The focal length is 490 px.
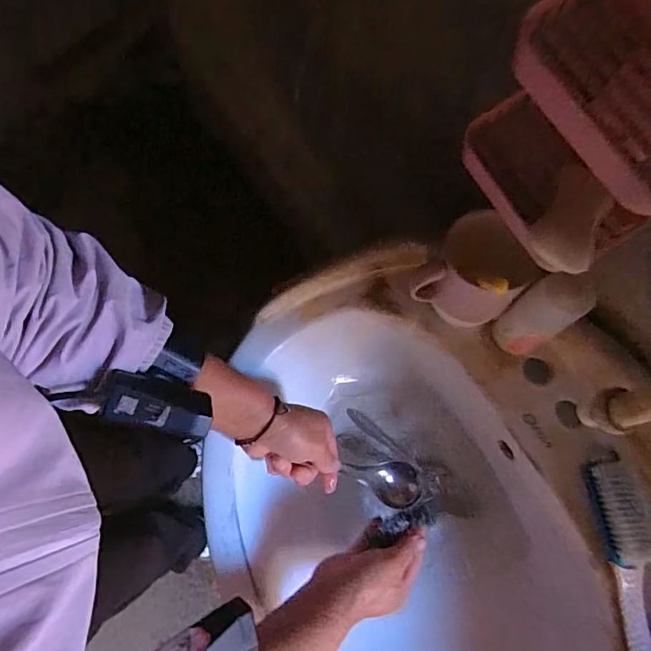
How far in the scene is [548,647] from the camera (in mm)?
443

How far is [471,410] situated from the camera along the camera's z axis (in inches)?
21.57

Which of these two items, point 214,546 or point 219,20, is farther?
point 219,20

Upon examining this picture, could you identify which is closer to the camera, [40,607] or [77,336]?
[40,607]

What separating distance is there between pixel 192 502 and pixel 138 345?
0.902 m

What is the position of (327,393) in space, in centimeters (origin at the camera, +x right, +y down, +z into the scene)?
(0.2, 7.6, 55.0)

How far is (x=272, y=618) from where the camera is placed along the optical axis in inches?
15.18

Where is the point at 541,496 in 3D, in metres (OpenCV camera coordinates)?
(0.225, 0.178, 0.509)

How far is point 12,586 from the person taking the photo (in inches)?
6.97

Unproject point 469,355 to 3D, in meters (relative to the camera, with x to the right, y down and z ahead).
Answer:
(0.141, 0.029, 0.479)

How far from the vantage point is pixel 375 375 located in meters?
0.555

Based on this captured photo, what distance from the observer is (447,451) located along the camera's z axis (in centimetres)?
55.6

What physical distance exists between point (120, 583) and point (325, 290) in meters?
0.597

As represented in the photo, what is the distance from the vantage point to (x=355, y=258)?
0.487m

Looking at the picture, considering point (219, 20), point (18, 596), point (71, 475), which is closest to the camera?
point (18, 596)

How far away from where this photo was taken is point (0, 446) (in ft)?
0.609

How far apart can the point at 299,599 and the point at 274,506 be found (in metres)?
0.104

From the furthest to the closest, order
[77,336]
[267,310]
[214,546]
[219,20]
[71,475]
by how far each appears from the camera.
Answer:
[219,20]
[267,310]
[214,546]
[77,336]
[71,475]

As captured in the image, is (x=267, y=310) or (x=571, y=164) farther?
(x=267, y=310)

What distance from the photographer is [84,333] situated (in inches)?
12.54

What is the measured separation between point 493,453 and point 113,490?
62.6 centimetres

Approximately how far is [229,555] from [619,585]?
33.5 centimetres

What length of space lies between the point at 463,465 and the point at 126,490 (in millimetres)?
594
